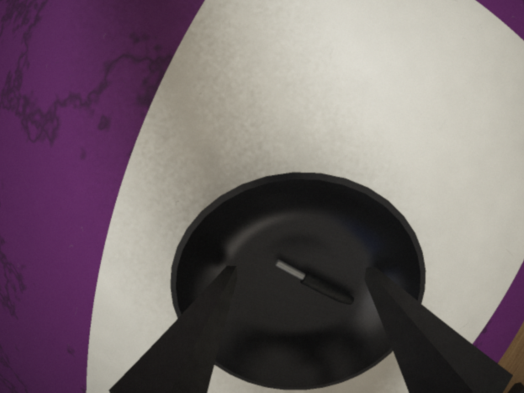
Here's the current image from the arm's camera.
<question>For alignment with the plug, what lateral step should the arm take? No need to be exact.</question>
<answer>It comes to 1 centimeter right.</answer>
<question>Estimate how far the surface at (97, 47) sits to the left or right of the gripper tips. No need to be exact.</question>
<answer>For the surface at (97, 47): 13 centimeters left.</answer>
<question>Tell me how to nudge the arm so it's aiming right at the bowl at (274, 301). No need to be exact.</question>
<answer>Approximately 2 centimeters left and 2 centimeters down.</answer>
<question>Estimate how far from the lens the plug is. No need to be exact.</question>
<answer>Maybe 14 centimeters.</answer>
